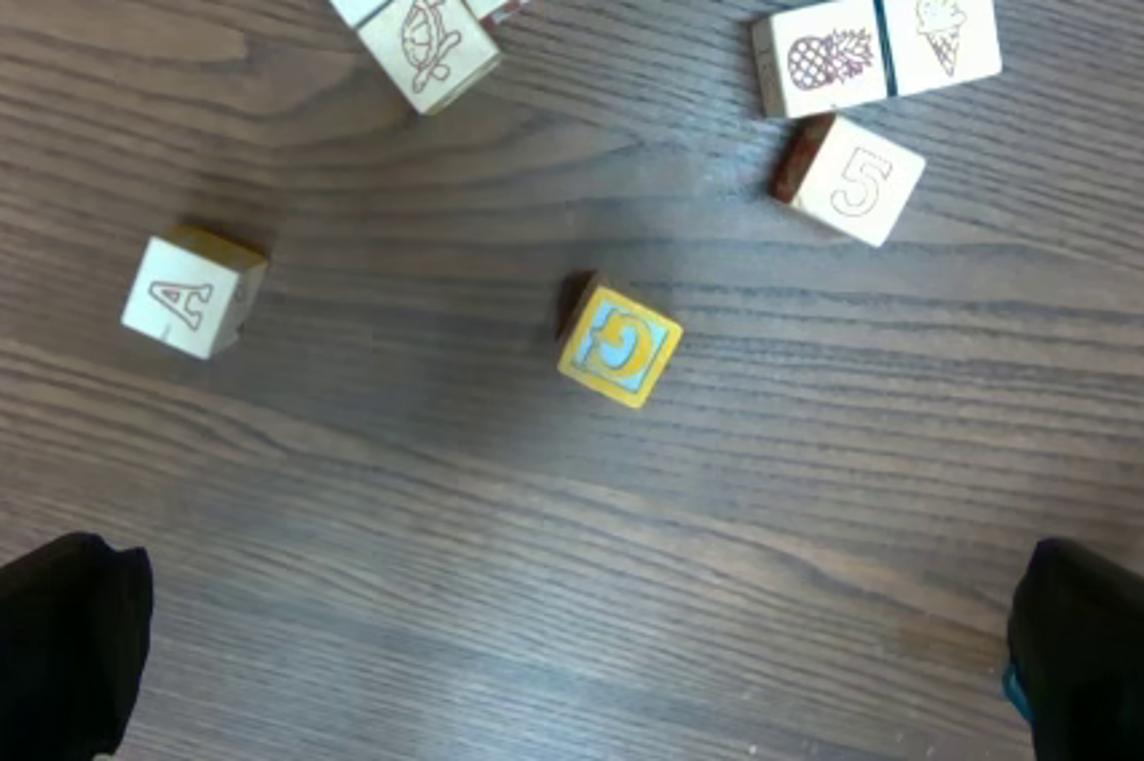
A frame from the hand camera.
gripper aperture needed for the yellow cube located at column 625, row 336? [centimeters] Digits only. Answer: 3.2
